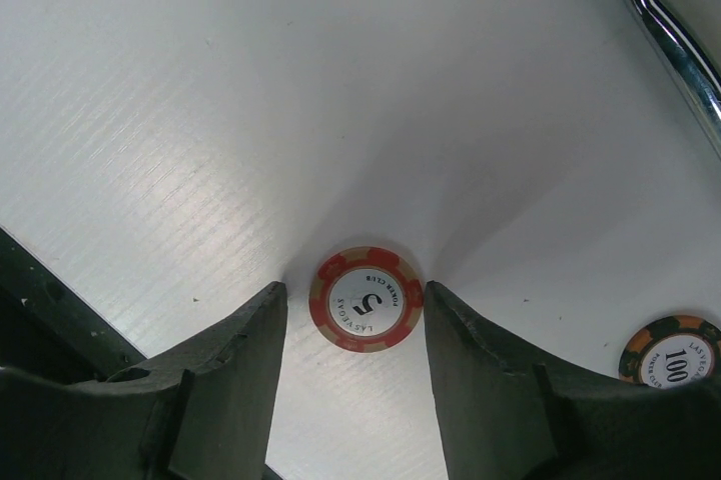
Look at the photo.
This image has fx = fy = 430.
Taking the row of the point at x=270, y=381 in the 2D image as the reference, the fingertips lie above it.
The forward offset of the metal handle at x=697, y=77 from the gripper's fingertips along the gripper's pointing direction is 3.6 centimetres.
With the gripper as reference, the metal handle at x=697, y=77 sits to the right.
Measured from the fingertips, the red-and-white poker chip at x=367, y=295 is 0.6 centimetres away.
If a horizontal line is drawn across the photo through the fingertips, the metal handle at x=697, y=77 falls above it.
